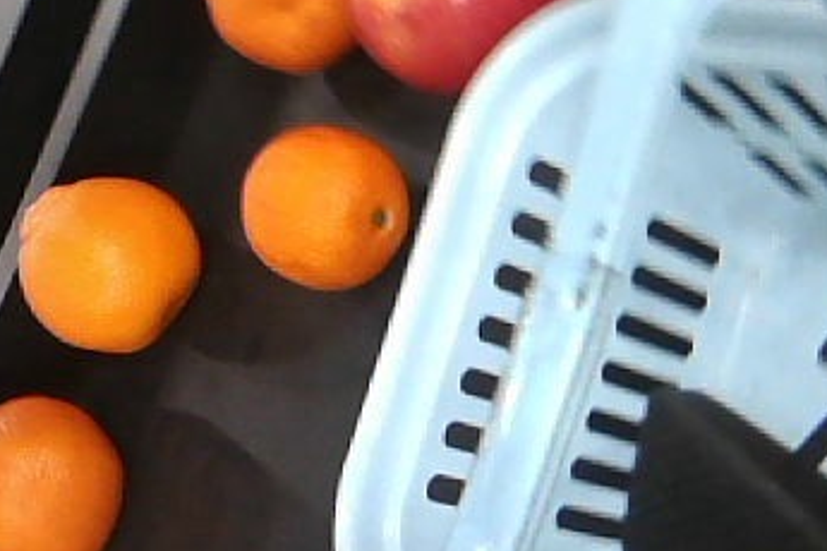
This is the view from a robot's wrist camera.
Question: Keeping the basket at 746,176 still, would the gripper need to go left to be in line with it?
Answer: no

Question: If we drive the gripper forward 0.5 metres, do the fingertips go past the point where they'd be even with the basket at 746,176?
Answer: yes

